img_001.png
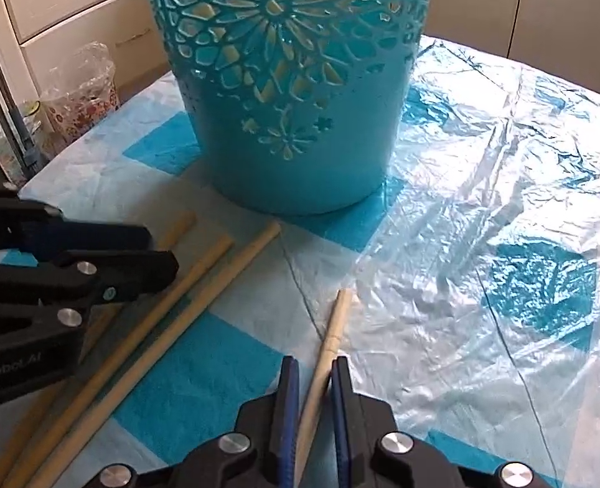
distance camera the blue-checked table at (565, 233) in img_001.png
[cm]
16.2 centimetres

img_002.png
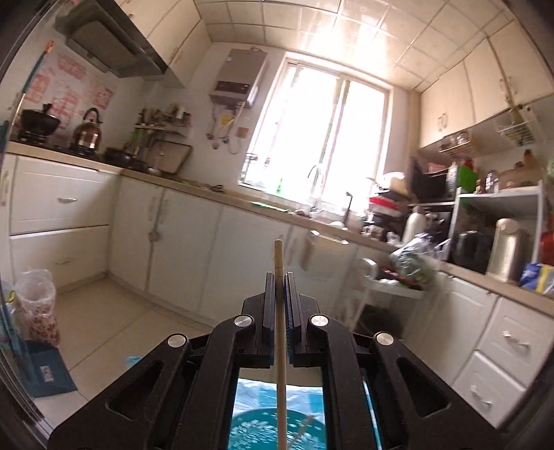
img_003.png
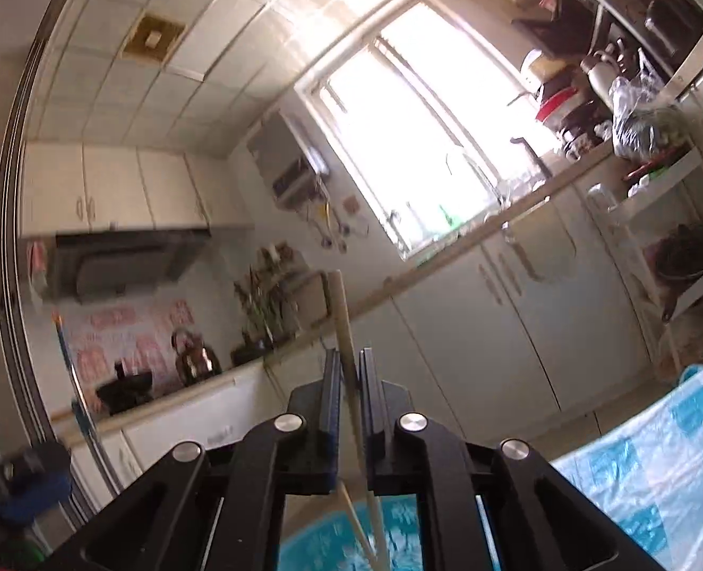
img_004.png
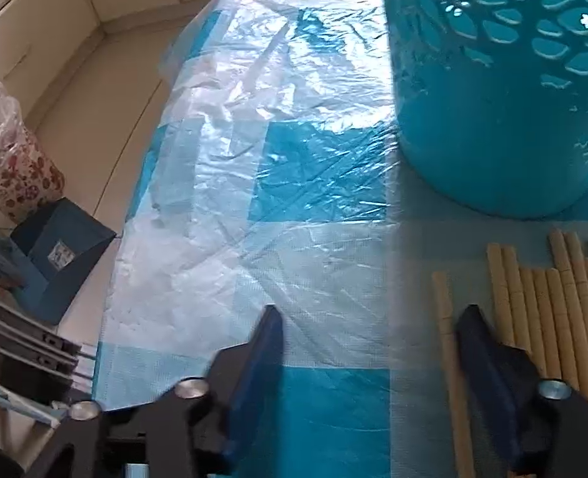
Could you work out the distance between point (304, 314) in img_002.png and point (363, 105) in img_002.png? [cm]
209.1 centimetres

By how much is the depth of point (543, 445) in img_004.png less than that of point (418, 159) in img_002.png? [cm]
139.9 centimetres

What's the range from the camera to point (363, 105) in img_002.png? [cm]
163.4 centimetres

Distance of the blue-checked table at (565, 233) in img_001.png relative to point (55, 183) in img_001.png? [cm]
29.6 centimetres

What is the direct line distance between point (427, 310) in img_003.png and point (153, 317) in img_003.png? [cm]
154.0 centimetres

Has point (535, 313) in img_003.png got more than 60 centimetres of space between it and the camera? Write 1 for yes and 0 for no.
1

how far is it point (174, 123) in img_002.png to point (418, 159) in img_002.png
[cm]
204.7 centimetres

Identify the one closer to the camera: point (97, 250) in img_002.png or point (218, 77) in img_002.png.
point (97, 250) in img_002.png

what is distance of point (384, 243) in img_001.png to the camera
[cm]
16.4 centimetres

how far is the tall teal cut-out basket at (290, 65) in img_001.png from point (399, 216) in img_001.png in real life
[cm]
8.8 centimetres

